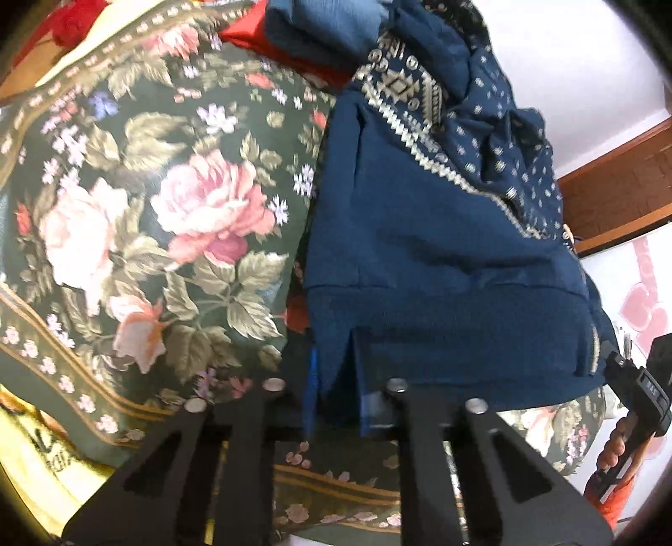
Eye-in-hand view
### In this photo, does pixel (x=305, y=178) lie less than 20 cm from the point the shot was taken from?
Yes.

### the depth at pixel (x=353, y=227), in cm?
Around 15.2 cm.

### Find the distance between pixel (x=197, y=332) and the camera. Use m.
Around 0.113 m.

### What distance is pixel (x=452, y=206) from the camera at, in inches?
Around 7.0 in.

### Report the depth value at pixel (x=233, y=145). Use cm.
Around 12.7 cm.

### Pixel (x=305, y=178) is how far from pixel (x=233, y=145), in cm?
Around 5.3 cm.

